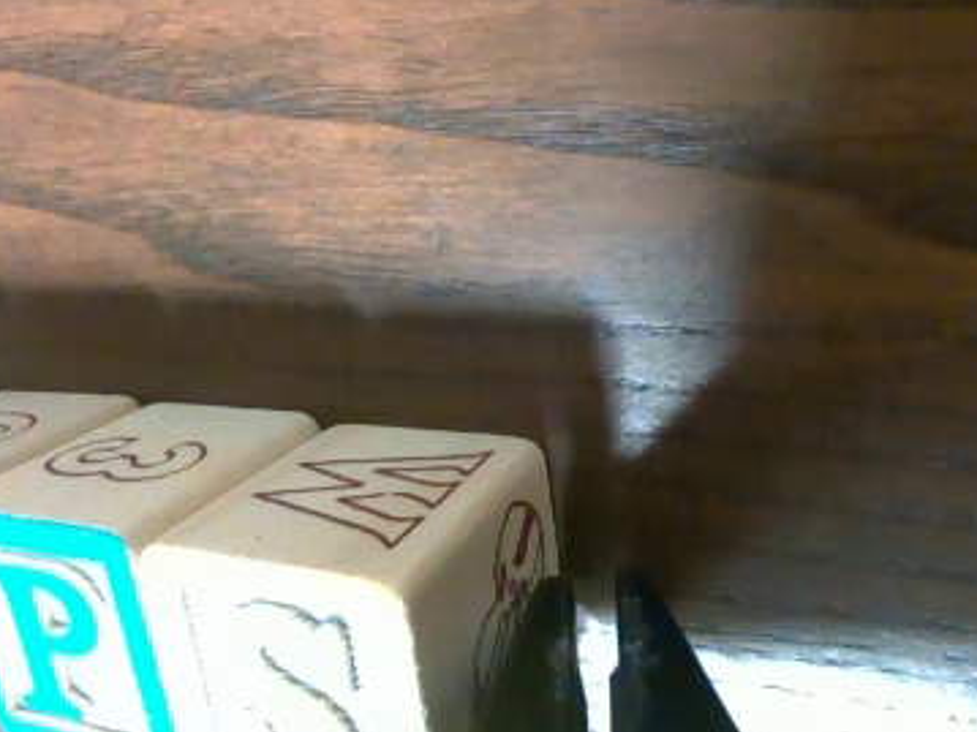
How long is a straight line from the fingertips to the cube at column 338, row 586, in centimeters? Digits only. 3.0
